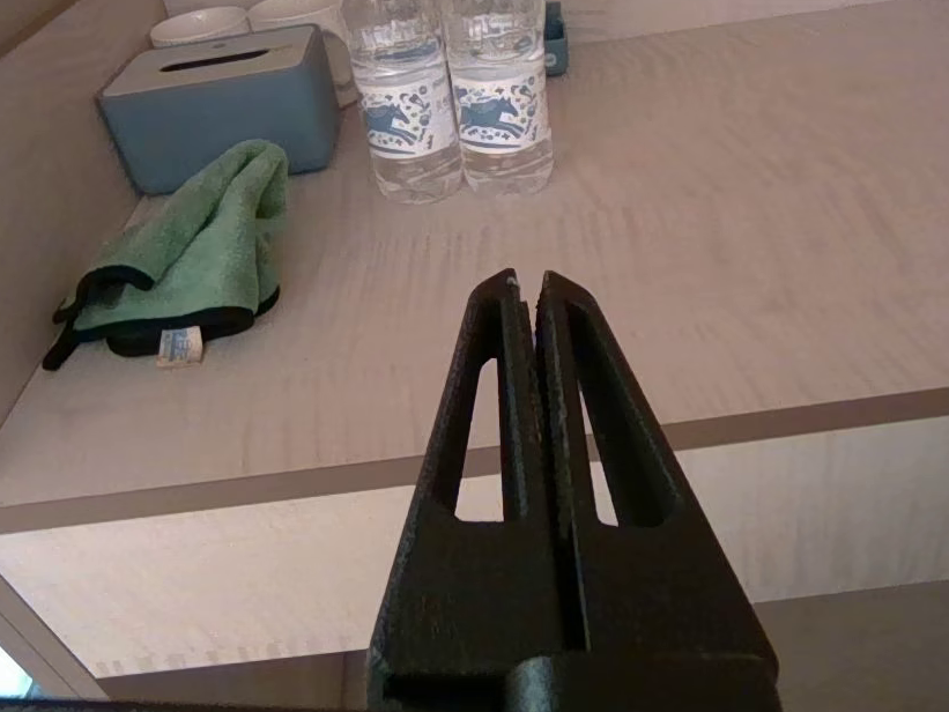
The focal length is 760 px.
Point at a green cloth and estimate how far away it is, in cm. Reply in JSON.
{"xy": [184, 273], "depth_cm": 44.3}
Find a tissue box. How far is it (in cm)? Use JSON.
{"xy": [209, 94], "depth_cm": 55.7}
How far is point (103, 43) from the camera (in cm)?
58.1
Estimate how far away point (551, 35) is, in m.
0.72
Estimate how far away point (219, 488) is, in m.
0.37
